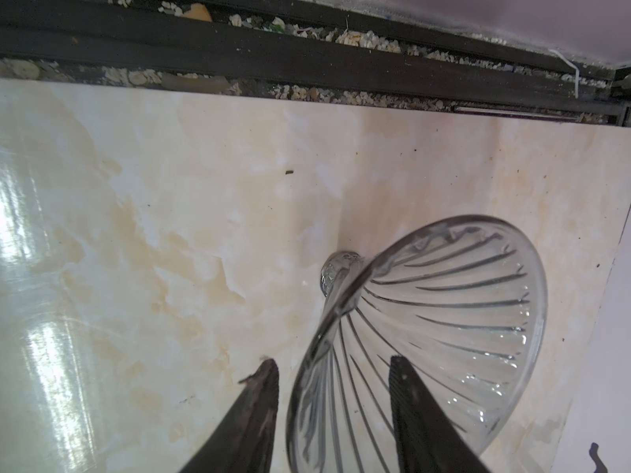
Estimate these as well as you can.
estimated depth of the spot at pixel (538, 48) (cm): 22.0
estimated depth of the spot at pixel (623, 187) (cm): 26.1
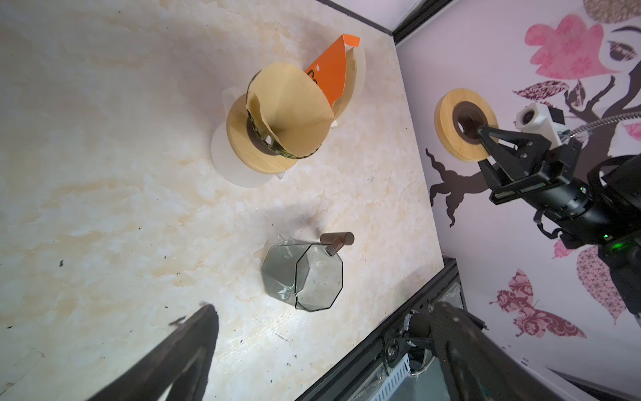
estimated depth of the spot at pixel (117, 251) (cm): 25.1
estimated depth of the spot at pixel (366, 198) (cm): 52.2
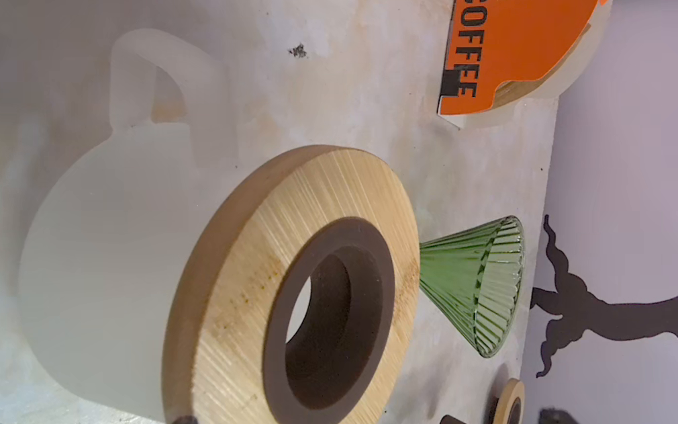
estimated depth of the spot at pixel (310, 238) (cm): 12.3
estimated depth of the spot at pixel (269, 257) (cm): 11.2
